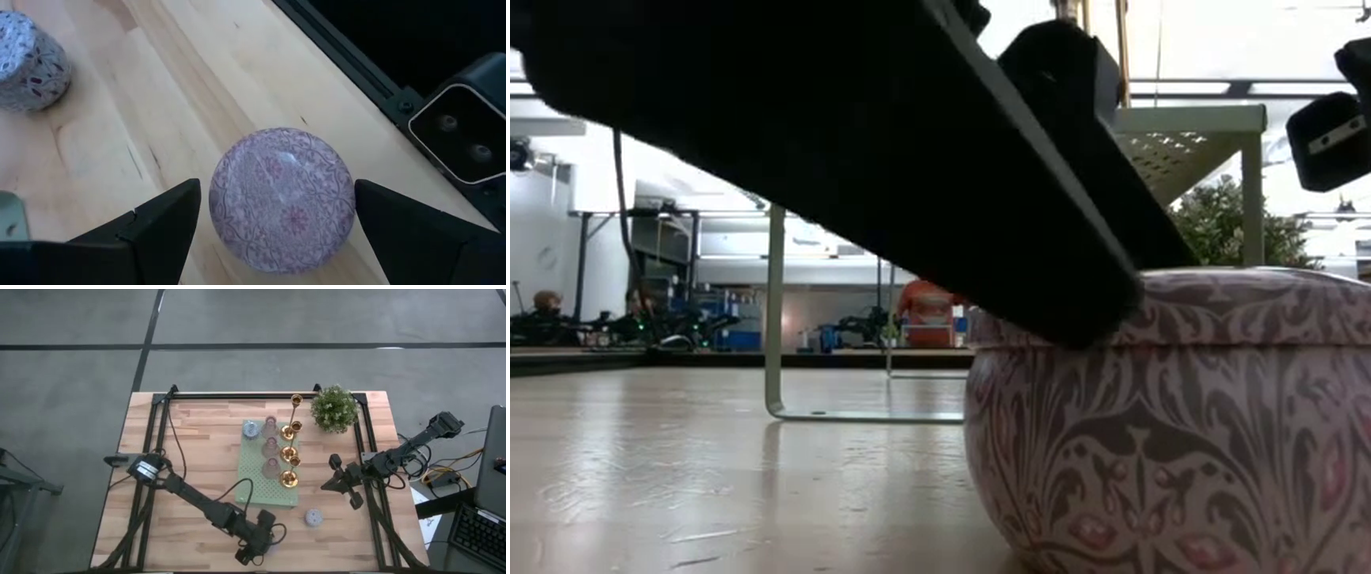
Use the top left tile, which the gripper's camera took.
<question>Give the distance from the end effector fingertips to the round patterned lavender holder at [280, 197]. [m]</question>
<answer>0.009 m</answer>
